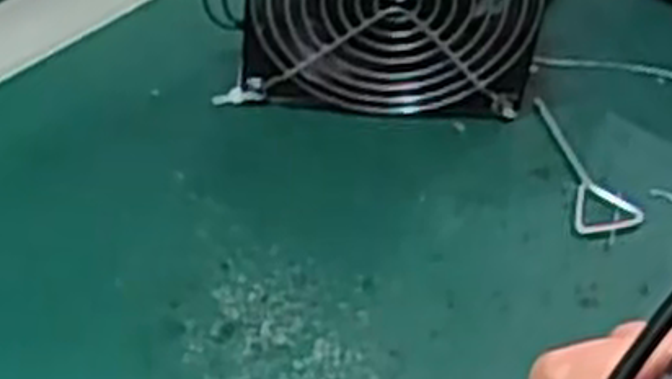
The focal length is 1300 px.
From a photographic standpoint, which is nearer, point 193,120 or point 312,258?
point 312,258

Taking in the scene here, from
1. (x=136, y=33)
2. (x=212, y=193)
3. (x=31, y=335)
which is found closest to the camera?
(x=31, y=335)

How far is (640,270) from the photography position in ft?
1.63

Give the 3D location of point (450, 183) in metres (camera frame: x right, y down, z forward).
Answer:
(0.046, -0.002, 0.525)

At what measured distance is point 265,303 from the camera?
0.47 meters

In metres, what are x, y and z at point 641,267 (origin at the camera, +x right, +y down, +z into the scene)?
(0.117, 0.029, 0.498)

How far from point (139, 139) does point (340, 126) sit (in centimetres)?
8.3

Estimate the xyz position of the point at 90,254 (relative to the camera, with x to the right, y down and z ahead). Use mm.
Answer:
(-91, 24, 484)

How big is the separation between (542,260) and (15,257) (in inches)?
7.72

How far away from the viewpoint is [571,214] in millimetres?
515

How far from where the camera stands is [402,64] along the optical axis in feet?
1.73

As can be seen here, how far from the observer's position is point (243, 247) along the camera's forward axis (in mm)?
489

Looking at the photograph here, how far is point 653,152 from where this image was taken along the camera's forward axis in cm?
54.2

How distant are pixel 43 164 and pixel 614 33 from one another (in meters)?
0.27

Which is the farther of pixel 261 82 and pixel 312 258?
pixel 261 82

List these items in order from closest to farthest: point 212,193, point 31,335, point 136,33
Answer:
1. point 31,335
2. point 212,193
3. point 136,33

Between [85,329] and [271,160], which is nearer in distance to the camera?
[85,329]

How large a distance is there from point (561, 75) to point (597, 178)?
6.3cm

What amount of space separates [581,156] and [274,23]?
13.9 cm

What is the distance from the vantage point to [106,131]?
52.6cm

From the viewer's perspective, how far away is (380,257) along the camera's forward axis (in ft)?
1.62

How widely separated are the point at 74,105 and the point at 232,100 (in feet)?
0.21

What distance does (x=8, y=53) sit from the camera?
0.55m
